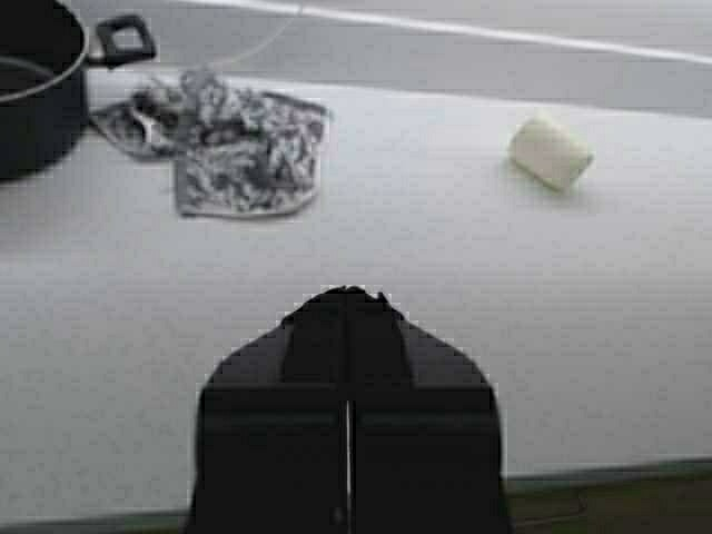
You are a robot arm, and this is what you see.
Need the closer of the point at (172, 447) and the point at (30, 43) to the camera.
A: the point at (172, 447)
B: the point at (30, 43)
A
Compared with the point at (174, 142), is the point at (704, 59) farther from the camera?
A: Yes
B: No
A
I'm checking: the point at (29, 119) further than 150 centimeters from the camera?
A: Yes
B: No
B
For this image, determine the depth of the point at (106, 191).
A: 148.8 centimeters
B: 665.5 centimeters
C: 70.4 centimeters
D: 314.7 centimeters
C
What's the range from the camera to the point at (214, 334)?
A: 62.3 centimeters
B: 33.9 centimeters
A
